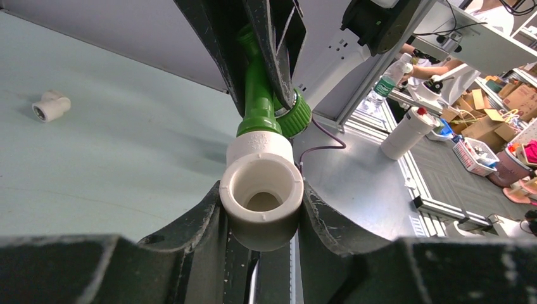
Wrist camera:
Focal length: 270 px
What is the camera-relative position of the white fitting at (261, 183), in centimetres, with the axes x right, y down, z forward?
(-0.4, 1.4, 12.6)
